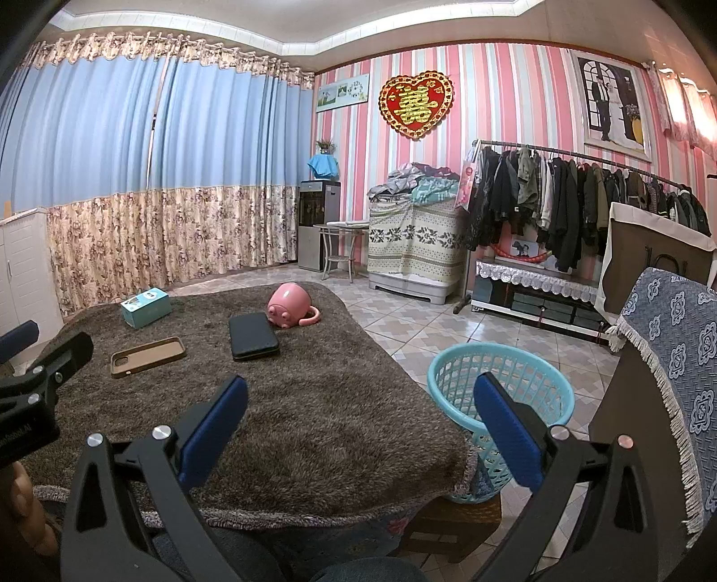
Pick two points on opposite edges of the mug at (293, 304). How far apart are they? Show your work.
True span ≈ 8.9 cm
Edge pixels: (266, 308), (311, 302)
Span in pixels = √((311 − 266)² + (308 − 302)²) = 45 px
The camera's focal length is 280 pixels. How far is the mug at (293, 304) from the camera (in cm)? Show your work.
Distance = focal length × true span ÷ span in pixels = 280 × 8.9 ÷ 45 = 55.4 cm
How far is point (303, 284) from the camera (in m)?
0.73
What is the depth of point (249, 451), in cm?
23.4
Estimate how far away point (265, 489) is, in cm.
19.7
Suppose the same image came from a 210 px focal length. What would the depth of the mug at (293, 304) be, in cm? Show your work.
Distance = focal length × true span ÷ span in pixels = 210 × 8.9 ÷ 45 = 41.5 cm
